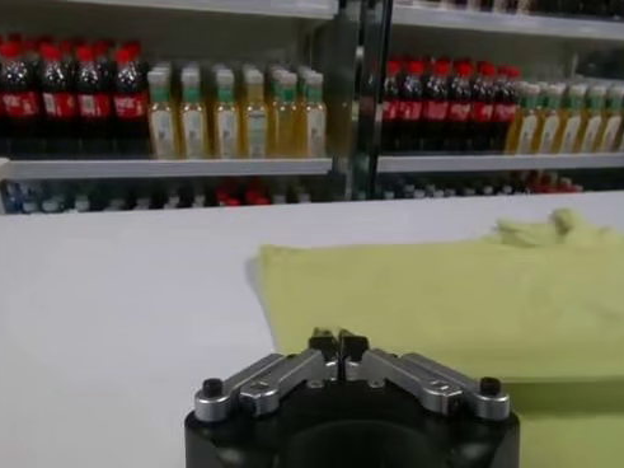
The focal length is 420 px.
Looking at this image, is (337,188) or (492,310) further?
(337,188)

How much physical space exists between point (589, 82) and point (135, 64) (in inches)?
51.98

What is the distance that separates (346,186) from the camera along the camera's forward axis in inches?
39.90

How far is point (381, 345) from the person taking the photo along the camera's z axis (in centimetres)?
30.1

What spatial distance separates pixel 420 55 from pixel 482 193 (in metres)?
0.485

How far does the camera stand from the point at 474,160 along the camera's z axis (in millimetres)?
1158

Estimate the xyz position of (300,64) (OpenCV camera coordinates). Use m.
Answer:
(-0.034, -0.505, 1.255)

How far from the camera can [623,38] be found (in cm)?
115.5

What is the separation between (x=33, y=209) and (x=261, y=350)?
1.017 meters

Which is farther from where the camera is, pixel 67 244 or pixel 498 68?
pixel 498 68

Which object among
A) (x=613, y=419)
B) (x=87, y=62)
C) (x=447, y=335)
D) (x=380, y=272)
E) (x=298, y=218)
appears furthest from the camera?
(x=87, y=62)

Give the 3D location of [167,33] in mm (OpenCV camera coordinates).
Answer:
(-399, -550, 1156)

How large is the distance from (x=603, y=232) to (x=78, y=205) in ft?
3.571

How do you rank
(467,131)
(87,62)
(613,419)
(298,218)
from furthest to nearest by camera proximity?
(467,131), (87,62), (298,218), (613,419)

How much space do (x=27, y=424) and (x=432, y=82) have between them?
1105 mm

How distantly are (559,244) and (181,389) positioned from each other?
44.0 centimetres

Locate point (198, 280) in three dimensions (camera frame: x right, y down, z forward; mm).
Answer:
(-100, 41, 370)

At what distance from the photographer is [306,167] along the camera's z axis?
104.8 cm

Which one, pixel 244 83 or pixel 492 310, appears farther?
pixel 244 83

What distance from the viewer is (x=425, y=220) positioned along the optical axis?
0.526 meters

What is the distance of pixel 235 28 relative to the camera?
1.190m

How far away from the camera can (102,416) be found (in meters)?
0.234

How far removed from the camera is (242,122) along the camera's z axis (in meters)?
1.010
